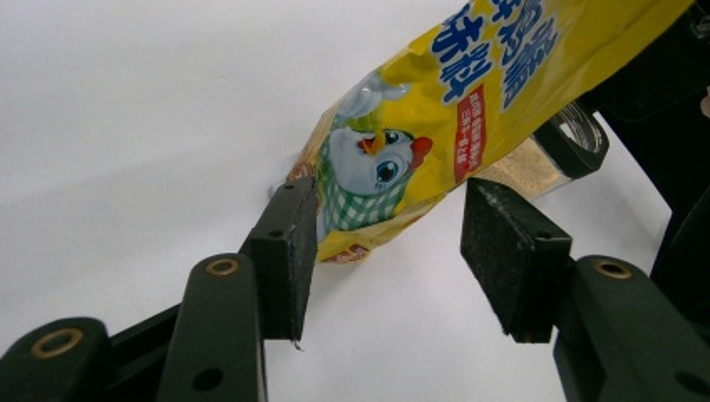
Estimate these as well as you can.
More than 3.4 inches between the camera and the pouch at (444, 118)?
(A) No (B) Yes

B

So how far away from us is the jar at (553, 154) in this picture?
(A) 43 inches (B) 21 inches (C) 10 inches

C

Range to the surface at (324, 320)?
(A) 2 inches (B) 3 inches (C) 5 inches (D) 8 inches

D

Do you think the surface at (431, 42) or the surface at (561, 173) is closer to the camera?
(A) the surface at (561, 173) (B) the surface at (431, 42)

B

From this vantage point, how far off is the surface at (24, 46)?
(A) 7 inches (B) 4 inches

A

closest to cam between the surface at (586, 225) and the surface at (37, 181)?
(A) the surface at (37, 181) (B) the surface at (586, 225)

A

what depth is the surface at (200, 96) at
(A) 18 inches (B) 8 inches

B

